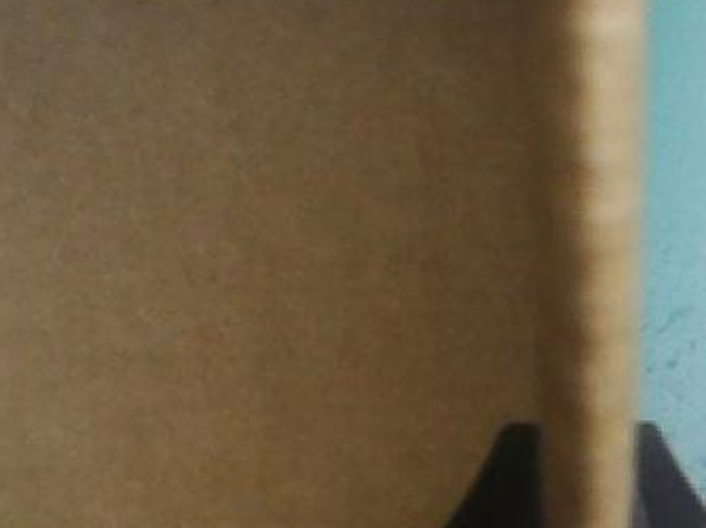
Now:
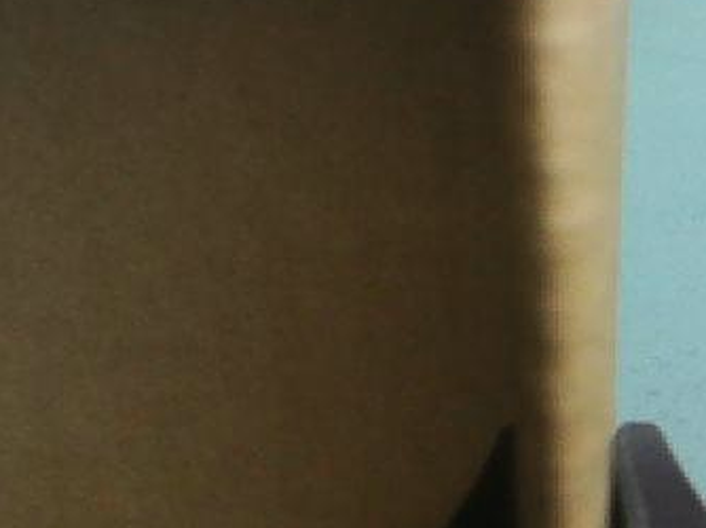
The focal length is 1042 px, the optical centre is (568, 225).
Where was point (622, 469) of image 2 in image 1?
on the gripper
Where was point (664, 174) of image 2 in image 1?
out of view
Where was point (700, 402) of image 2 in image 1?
out of view
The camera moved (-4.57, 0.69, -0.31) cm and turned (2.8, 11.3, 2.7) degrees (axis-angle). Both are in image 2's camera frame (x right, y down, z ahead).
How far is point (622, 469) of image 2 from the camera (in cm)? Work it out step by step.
Match in image 1: it moves with the camera, so can't triangulate
Depth by eye: about 10.4 cm
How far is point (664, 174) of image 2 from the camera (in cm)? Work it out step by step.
Match in image 1: out of view, so can't triangulate
Depth by eye: about 46.0 cm
